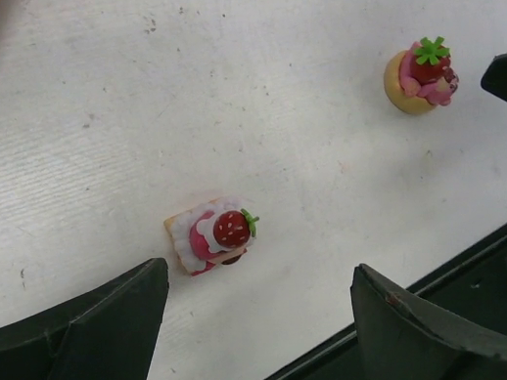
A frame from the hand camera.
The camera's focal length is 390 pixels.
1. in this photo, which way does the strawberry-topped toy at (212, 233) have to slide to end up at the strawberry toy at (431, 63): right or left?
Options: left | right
right
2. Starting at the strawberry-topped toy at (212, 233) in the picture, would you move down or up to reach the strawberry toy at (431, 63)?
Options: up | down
up
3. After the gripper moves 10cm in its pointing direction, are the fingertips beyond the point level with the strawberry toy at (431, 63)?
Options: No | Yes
No
